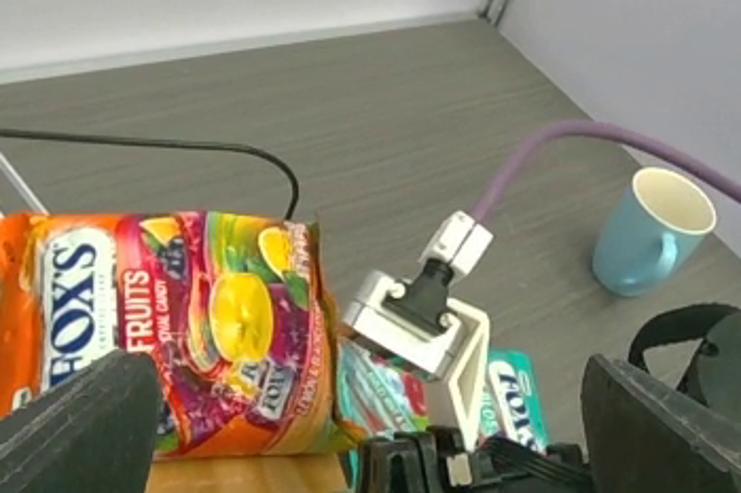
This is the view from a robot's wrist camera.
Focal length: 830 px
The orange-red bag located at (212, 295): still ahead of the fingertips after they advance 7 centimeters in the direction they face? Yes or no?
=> Yes.
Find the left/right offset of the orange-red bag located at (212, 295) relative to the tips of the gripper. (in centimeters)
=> Left: 7.5 centimeters.
